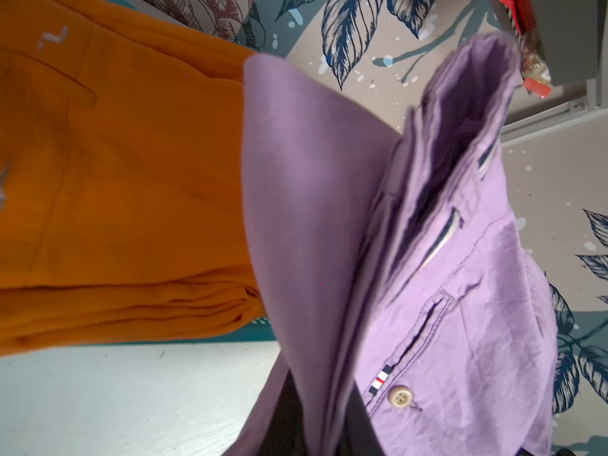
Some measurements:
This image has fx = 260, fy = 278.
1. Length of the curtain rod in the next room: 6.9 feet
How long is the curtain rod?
The curtain rod is 6.9 feet long.
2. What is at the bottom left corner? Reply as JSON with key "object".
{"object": "white surface"}
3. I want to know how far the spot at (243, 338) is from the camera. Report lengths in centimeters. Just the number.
26
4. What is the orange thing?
Folded fabric, likely a garment
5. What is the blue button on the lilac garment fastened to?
The button on the lilac garment is beige, not blue, and it sits by the pocket opening.
